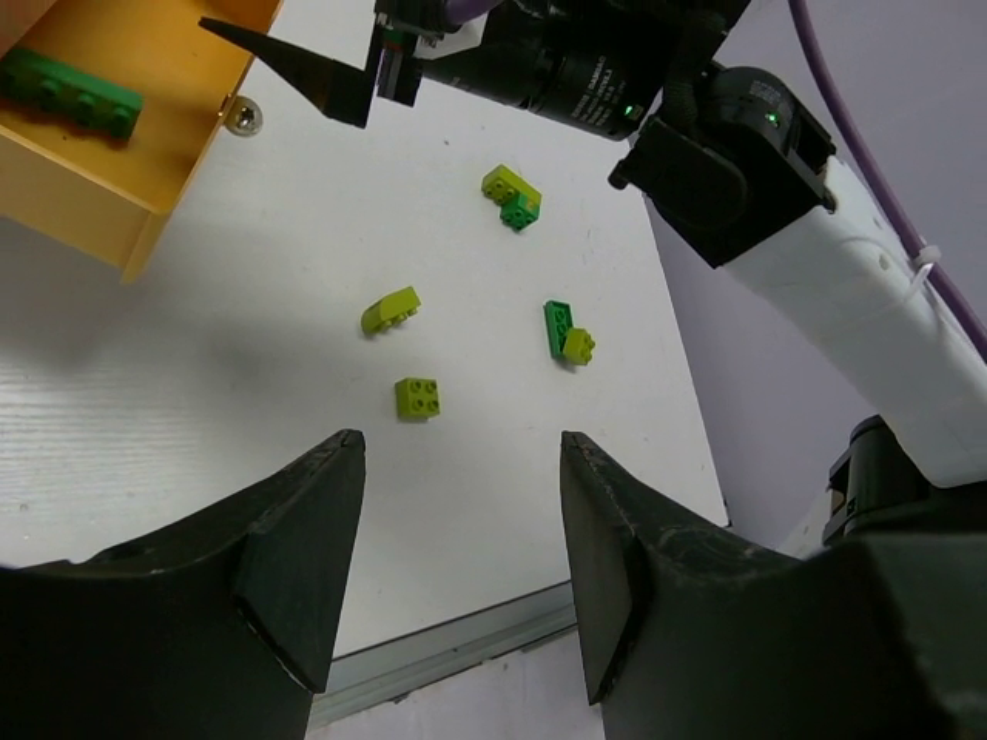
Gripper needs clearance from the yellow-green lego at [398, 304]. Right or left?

right

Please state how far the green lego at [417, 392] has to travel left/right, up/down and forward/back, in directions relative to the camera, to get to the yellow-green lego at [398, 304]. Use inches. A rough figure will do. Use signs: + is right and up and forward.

(-1, 3, 0)

